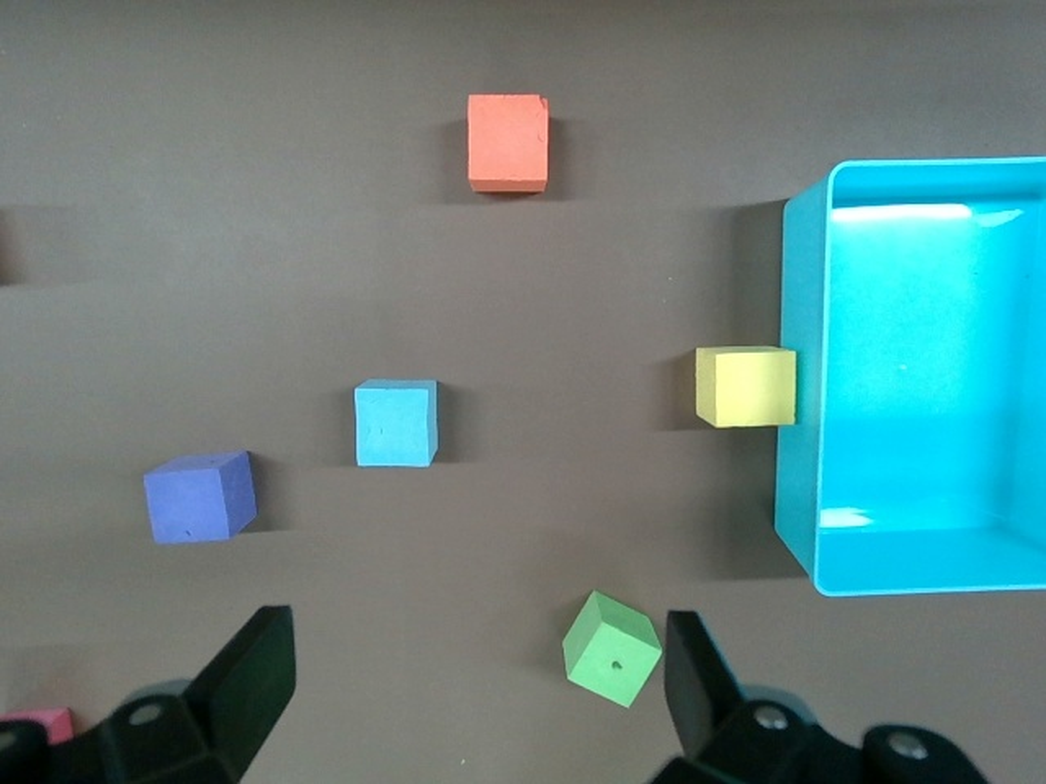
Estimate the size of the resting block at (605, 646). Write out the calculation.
Real size ≈ 7.9 cm
Endpoints: (571, 629), (653, 670)
Size in pixels = √((653 - 571)² + (670 - 629)²) = 92 px
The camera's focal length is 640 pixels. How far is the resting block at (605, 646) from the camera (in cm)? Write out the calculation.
Distance from the camera = focal length · real size / size in pixels = 640 · 7.9 / 92 = 55.0 cm
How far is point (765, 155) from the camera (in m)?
0.529
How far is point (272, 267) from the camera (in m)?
0.538
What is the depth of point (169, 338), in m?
0.546
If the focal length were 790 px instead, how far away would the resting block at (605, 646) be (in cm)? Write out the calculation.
Distance from the camera = focal length · real size / size in pixels = 790 · 7.9 / 92 = 67.8 cm
